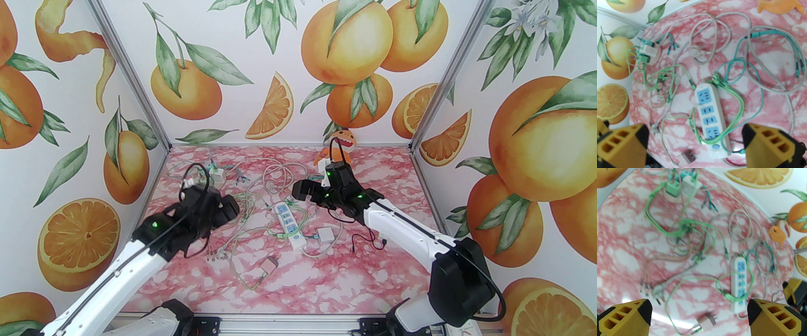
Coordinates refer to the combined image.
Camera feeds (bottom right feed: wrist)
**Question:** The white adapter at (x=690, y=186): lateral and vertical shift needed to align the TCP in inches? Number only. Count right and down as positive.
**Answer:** [-0.3, -4.9]

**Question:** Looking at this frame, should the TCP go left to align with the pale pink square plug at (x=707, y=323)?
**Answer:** Nope

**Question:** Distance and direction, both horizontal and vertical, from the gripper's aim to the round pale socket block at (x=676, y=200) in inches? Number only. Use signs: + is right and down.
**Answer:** [-2.1, -3.4]

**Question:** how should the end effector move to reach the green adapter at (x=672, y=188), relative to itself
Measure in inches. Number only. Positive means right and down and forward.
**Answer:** [-2.2, -4.8, 9.8]

